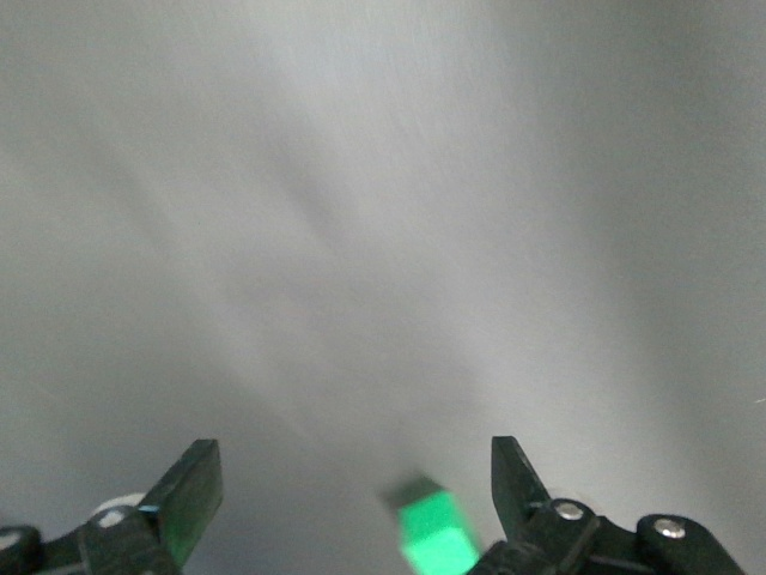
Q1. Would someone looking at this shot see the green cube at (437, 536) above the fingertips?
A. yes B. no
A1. B

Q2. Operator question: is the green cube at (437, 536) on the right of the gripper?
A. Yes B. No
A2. A

